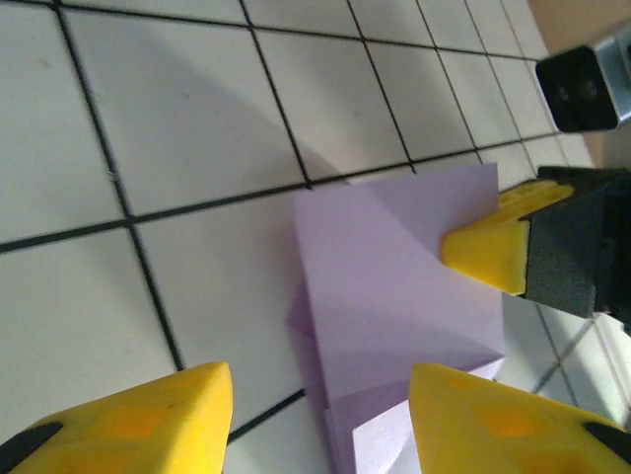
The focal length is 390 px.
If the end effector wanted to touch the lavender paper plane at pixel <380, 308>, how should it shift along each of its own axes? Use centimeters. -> right: 2.9, down: 3.8, forward: 8.1
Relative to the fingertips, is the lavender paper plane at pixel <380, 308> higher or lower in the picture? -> higher
